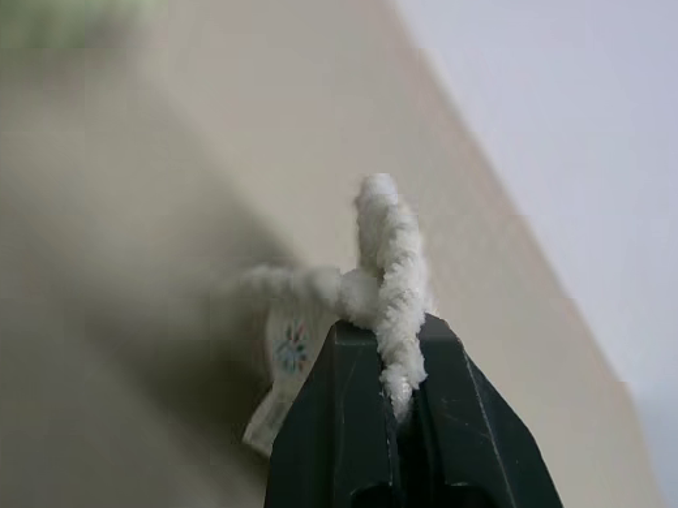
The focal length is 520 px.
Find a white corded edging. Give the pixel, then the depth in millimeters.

(390, 266), 87mm

